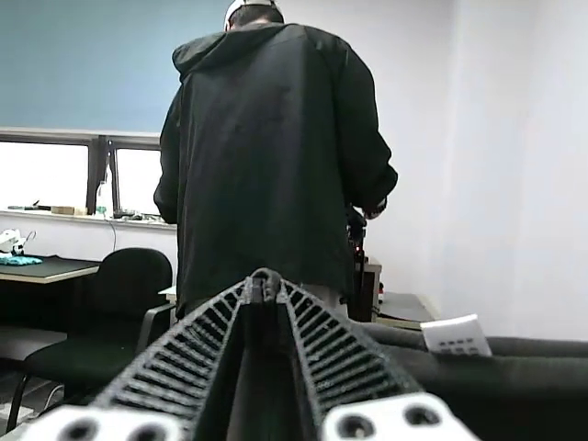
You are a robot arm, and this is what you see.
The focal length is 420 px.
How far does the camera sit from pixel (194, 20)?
About 93.5 inches
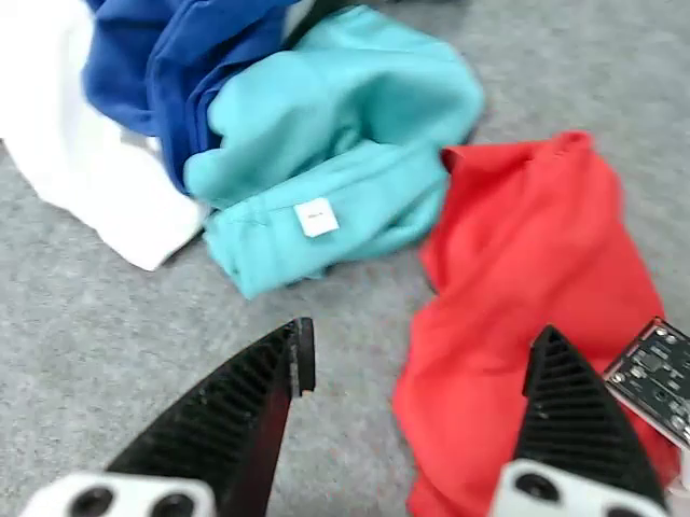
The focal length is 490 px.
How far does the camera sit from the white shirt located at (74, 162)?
About 12.0 inches
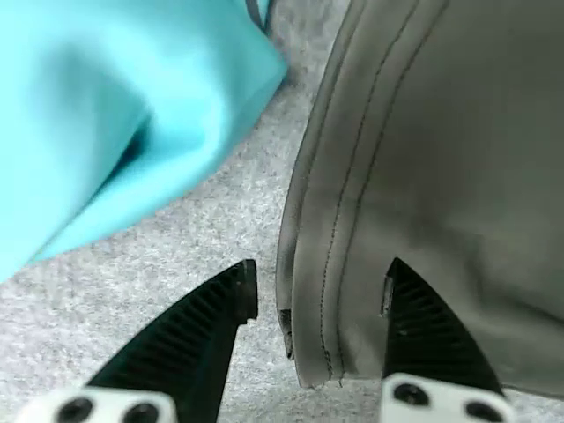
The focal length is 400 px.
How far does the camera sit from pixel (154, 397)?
About 2.9 inches
